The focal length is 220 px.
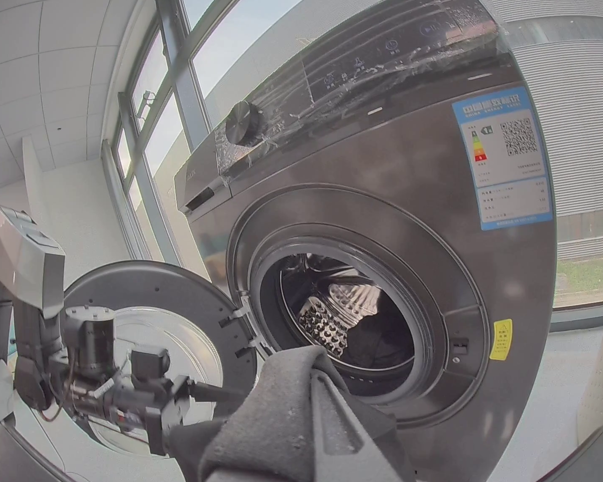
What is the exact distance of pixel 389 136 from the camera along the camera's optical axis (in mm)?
183

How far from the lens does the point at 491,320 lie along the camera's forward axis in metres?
0.169

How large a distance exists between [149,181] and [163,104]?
1.026m

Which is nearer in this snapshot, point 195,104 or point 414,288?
point 414,288

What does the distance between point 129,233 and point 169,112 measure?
2.239 metres

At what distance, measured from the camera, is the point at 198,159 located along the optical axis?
1.221 feet

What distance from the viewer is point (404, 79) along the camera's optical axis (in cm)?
15.2

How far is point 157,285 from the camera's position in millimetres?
350

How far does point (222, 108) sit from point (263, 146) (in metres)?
1.274

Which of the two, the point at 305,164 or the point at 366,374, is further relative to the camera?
the point at 366,374

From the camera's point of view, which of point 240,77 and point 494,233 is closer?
point 494,233

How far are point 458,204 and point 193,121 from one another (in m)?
1.599

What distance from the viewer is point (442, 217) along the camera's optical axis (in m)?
0.178

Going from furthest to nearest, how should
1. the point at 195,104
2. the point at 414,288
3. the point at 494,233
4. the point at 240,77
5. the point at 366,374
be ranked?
the point at 195,104 > the point at 240,77 > the point at 366,374 > the point at 414,288 > the point at 494,233

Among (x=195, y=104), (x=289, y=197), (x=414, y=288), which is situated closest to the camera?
(x=414, y=288)

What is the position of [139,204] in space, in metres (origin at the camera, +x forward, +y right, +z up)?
(2.719, -2.341, 0.564)

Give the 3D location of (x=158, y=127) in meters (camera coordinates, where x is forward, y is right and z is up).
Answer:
(1.826, -1.427, 1.160)

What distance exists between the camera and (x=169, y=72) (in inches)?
49.52

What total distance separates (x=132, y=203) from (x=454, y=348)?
4012 mm

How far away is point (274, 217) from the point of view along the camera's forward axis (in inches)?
12.21

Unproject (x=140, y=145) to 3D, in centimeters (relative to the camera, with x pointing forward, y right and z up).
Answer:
(216.4, -193.7, 118.6)

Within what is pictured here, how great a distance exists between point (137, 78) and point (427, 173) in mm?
2995

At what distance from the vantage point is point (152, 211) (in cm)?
229.6
